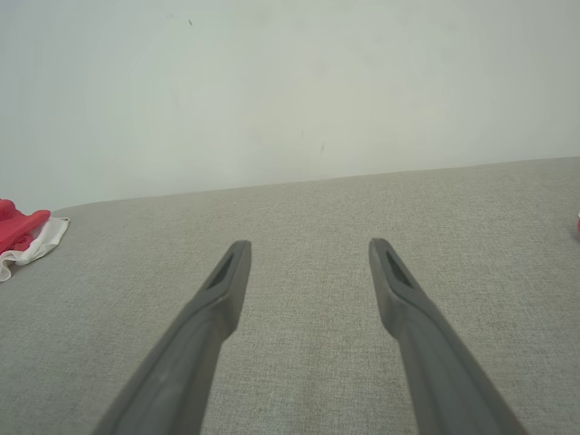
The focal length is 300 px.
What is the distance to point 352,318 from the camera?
0.687 ft

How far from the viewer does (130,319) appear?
0.871ft

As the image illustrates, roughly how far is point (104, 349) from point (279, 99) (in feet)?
1.546

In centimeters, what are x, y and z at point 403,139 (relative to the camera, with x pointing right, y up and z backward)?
(21.2, 14.6, -53.7)

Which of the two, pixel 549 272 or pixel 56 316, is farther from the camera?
pixel 56 316

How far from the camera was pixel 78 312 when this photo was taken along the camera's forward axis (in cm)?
29.1

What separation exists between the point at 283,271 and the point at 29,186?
2.962 ft

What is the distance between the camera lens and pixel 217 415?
0.178 metres

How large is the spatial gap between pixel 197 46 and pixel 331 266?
1.609 feet

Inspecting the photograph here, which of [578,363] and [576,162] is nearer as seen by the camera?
[578,363]

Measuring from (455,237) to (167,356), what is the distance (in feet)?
0.852

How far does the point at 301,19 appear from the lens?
48.6cm

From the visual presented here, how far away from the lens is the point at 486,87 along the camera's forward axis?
46.0 cm

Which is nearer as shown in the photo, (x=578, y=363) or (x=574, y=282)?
(x=578, y=363)

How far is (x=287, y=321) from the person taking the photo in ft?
0.729

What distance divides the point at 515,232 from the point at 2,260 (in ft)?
1.915

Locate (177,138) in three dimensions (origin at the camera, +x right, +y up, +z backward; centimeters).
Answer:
(-23.4, 16.6, -65.2)

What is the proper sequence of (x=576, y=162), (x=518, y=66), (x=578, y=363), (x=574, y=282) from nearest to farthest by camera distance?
(x=578, y=363) < (x=574, y=282) < (x=576, y=162) < (x=518, y=66)

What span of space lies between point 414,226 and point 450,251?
49 millimetres

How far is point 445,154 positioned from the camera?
0.529 metres

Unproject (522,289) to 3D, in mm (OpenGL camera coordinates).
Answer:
(170, -52, -192)

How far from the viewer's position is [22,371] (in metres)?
0.249

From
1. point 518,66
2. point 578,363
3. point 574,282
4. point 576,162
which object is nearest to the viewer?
point 578,363
